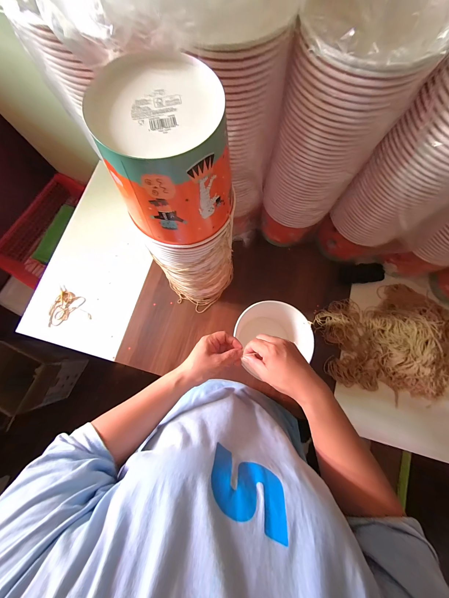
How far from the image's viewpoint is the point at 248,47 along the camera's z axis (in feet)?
0.763

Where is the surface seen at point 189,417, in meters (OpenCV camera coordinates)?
(-0.054, 0.184, 0.337)

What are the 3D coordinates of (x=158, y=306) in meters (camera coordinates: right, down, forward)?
(-0.181, 0.022, 0.596)

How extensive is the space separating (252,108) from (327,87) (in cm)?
9.1

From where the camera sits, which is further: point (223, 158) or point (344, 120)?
point (344, 120)

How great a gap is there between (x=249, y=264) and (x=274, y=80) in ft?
1.302

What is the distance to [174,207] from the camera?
0.272 m

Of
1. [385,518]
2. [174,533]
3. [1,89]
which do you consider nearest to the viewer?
[174,533]

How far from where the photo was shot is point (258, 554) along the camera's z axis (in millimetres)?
171

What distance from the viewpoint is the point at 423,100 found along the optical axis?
0.258 metres

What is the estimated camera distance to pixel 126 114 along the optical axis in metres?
0.213

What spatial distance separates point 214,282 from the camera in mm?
508

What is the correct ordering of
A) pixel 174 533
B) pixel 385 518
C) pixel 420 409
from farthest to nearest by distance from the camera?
pixel 420 409
pixel 385 518
pixel 174 533

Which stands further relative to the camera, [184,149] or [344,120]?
[344,120]

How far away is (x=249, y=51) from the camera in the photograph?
236 mm

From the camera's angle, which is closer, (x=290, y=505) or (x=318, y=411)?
(x=290, y=505)

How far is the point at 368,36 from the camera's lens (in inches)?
9.78

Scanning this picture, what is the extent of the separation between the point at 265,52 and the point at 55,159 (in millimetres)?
1116

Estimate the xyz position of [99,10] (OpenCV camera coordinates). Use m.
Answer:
(-0.111, -0.258, 0.194)

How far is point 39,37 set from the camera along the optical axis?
9.79 inches

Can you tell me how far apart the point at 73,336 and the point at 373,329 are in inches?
30.54

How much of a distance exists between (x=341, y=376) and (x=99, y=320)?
2.114ft

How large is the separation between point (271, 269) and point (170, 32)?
0.494m
